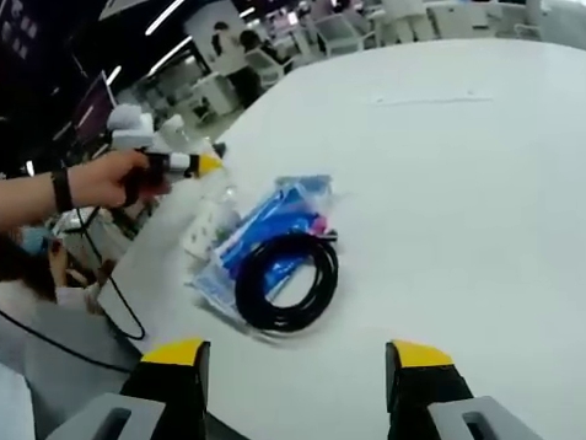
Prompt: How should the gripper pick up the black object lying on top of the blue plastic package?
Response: Pinch one side of its rim

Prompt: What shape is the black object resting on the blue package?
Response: A ring

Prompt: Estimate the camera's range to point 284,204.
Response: Around 31.5 centimeters.

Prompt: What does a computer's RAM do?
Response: Temporarily stores data in use

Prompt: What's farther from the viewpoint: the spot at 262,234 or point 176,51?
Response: Point 176,51.

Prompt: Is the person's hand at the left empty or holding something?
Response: The hand is holding a black device with a yellow tip.

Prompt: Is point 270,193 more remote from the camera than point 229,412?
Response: Yes.

